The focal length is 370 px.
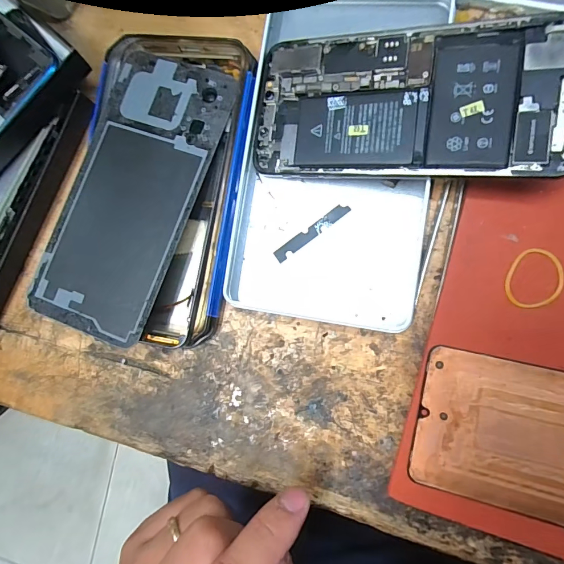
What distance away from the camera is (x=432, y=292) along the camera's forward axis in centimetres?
19.8

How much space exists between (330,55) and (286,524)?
0.759 feet

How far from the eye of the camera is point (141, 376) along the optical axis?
21.9cm

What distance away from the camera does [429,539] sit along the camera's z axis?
0.188 m

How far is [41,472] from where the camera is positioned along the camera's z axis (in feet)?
3.241

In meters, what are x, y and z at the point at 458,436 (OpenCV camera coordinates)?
(0.087, 0.076, 0.183)

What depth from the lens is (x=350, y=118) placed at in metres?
0.195

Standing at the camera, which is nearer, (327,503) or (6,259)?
(327,503)

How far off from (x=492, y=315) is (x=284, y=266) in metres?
0.110

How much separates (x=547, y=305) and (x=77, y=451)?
43.72 inches

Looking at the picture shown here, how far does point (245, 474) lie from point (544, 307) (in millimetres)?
178

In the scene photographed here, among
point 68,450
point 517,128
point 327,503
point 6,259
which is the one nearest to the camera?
point 517,128

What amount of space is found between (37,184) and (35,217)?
0.067 ft

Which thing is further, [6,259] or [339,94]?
[6,259]

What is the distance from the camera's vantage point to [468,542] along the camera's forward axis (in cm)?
18.5

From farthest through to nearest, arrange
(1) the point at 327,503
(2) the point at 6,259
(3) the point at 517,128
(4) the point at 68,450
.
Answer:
(4) the point at 68,450, (2) the point at 6,259, (1) the point at 327,503, (3) the point at 517,128

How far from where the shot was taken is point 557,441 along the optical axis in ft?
0.570

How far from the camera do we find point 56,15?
238 mm

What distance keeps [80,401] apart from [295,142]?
7.78 inches

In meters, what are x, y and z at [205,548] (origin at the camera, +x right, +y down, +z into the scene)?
(-0.032, 0.111, 0.155)

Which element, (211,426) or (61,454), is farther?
(61,454)

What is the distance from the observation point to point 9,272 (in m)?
0.223

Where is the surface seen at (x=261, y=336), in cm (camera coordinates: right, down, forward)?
(-1.1, 3.1, 21.0)
